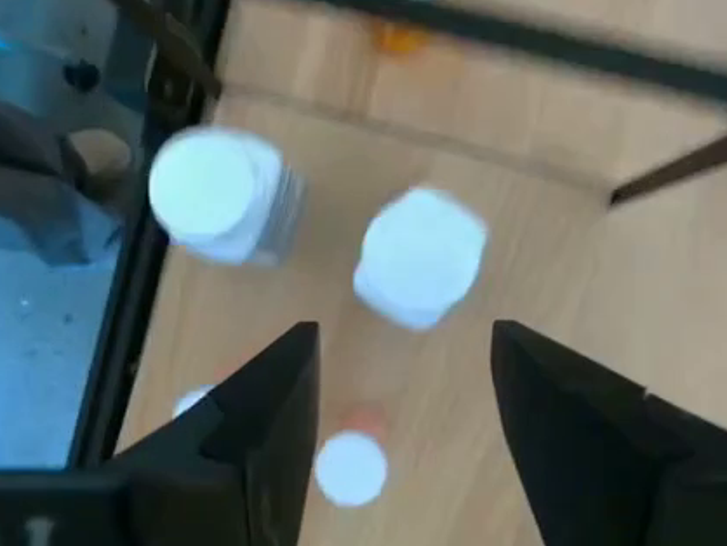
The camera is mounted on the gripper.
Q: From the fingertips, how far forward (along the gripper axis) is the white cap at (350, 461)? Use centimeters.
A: 7.2 cm ahead.
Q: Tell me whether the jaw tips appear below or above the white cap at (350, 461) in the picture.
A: The jaw tips appear above the white cap at (350, 461) in the picture.
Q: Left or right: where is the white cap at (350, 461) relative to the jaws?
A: From what I can see, left.
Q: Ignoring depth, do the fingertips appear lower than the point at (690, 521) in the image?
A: No.
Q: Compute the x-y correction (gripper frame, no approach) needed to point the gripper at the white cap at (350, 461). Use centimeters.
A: The gripper should go 1.2 cm left and 9.0 cm down.
